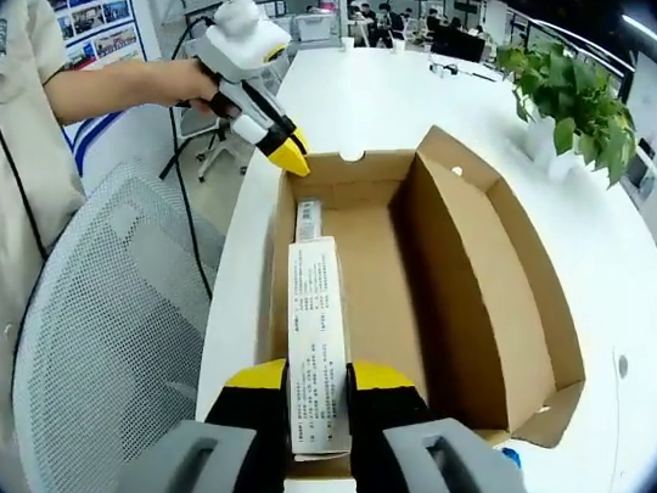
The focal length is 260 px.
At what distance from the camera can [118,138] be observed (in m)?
1.140

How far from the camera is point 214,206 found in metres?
1.470

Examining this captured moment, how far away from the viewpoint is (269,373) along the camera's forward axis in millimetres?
94

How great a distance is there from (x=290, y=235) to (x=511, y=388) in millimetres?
242

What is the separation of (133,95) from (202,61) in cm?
8.3

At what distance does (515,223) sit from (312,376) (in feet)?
1.044

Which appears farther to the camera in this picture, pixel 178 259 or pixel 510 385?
pixel 178 259

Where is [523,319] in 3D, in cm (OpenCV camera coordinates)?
(18.7, 6.8, 18.5)

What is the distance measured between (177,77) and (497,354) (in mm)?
358

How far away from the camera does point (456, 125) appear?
498 millimetres

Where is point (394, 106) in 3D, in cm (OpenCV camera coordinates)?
(16.7, -34.7, 55.4)

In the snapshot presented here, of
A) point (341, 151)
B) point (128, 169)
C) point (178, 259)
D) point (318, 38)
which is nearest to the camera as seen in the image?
point (128, 169)

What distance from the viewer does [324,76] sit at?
0.748 m

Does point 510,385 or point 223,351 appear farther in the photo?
point 223,351

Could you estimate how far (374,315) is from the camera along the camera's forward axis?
25.0cm

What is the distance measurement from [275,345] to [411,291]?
6.34 inches

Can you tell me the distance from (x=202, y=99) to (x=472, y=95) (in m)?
0.843

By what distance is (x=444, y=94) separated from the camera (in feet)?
2.083

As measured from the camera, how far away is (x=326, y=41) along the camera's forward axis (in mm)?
1547

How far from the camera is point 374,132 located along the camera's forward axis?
47.1cm

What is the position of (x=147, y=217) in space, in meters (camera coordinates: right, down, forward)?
(-0.196, -0.033, 0.228)

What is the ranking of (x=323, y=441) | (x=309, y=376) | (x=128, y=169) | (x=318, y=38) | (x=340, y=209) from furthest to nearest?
1. (x=318, y=38)
2. (x=340, y=209)
3. (x=128, y=169)
4. (x=309, y=376)
5. (x=323, y=441)

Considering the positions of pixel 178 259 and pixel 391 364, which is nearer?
pixel 391 364
